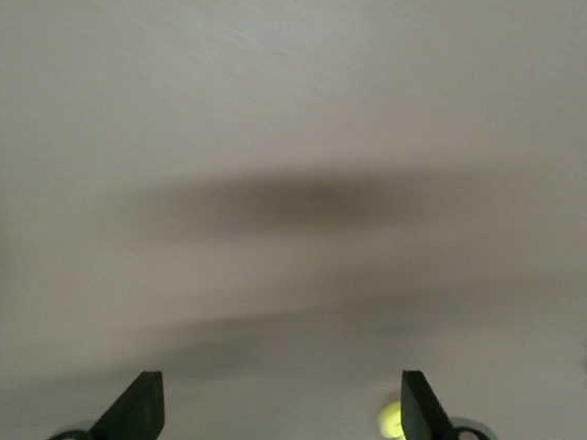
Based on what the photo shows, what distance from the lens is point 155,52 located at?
0.183m

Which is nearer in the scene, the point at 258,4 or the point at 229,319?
the point at 258,4

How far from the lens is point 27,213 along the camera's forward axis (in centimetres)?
19.9

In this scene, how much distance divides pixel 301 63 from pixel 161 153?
0.078m

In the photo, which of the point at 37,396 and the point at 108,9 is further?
the point at 37,396

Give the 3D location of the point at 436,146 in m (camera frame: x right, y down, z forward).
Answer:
(0.070, -0.036, 0.195)

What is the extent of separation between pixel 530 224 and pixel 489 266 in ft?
0.098

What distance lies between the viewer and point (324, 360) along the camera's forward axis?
222 mm

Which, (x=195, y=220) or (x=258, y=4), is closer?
(x=258, y=4)

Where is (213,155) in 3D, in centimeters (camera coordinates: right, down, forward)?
(-3.8, -3.0, 19.4)

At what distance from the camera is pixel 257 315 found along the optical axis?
0.703 feet

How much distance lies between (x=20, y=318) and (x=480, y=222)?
243 mm

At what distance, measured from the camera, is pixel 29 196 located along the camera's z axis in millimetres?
197

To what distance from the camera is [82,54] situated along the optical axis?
18.3 centimetres

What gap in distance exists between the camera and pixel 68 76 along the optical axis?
185 millimetres

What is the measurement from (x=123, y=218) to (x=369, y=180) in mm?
122

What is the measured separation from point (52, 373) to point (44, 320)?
31 millimetres

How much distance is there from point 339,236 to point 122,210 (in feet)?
0.353

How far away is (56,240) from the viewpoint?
20.2cm

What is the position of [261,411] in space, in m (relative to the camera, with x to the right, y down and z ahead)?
(-0.018, 0.109, 0.229)

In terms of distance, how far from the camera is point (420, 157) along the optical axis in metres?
0.196
